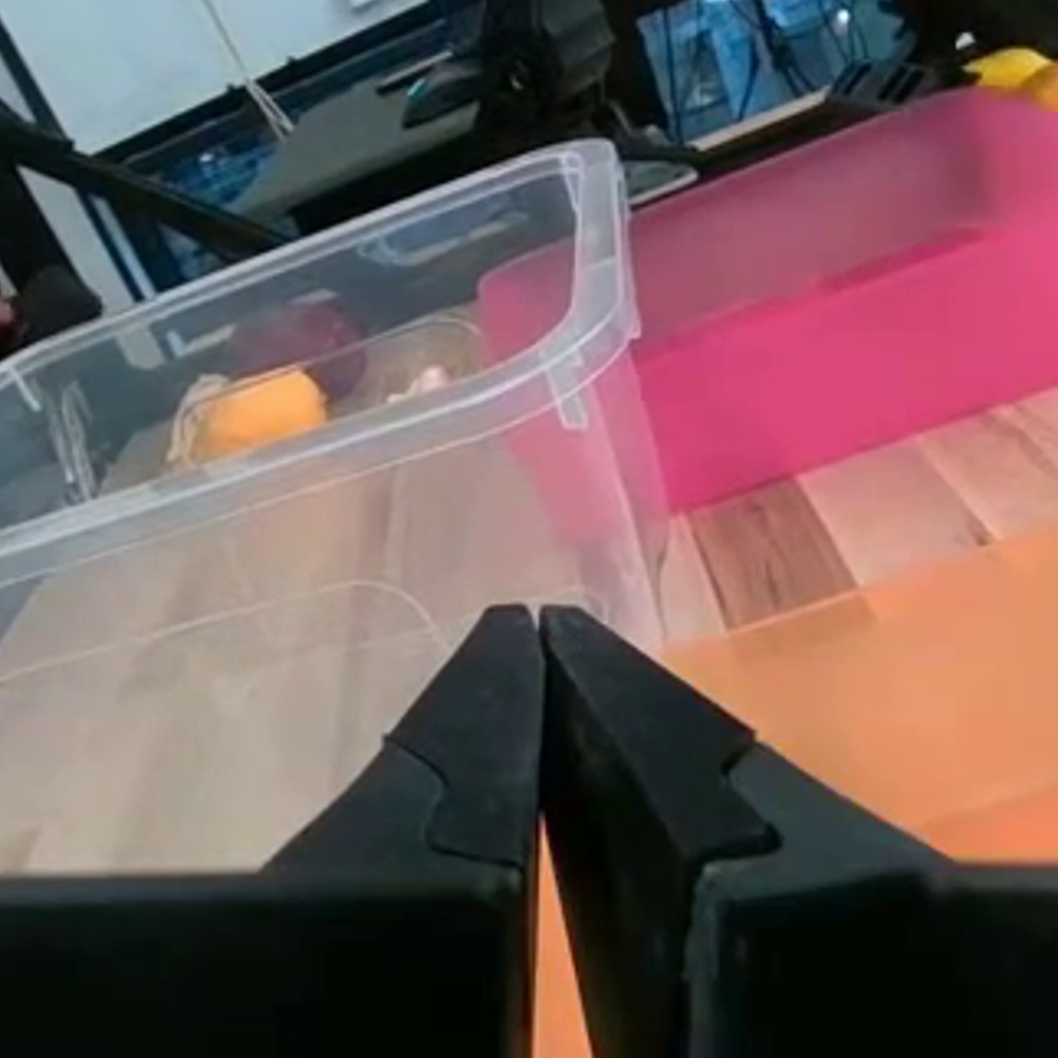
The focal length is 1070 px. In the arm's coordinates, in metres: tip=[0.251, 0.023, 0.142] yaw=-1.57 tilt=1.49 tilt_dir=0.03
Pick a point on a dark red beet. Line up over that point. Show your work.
Dark red beet: at (294, 336)
Going straight down, the gripper lands: below the picture
Gap right in the picture ~ -0.087 m
Gap up in the picture ~ 0.284 m
Picture right, in the arm's axes = (cos(yaw), sin(yaw)) = (cos(-1.57), sin(-1.57)) = (0.001, -1.000)
Picture up, in the arm's axes = (-sin(yaw), cos(yaw)) = (1.000, 0.001)
Move = gap right * picture right + gap up * picture up = -0.087 * (0.001, -1.000) + 0.284 * (1.000, 0.001) = (0.284, 0.087) m
Goal = tip + move = (0.251, 0.023) + (0.284, 0.087) = (0.535, 0.110) m
Distance to move = sqrt(0.284**2 + 0.087**2) = 0.297 m
Lined up before moving (within 0.02 m)? 0.297 >= 0.02, so no
